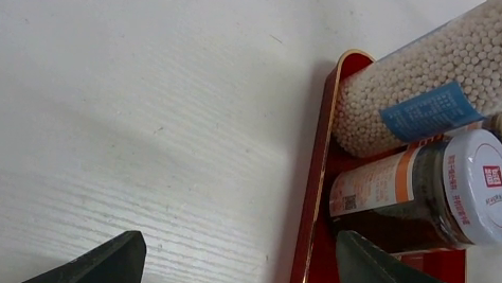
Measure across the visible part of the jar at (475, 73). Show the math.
Real span ≈ 5.5 cm
Edge pixels: (450, 22), (496, 113)
Span in pixels = √((496 - 450)² + (113 - 22)²) = 102 px
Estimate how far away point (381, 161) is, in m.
0.25
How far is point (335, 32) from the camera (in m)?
0.32
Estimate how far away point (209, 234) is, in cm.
21.9
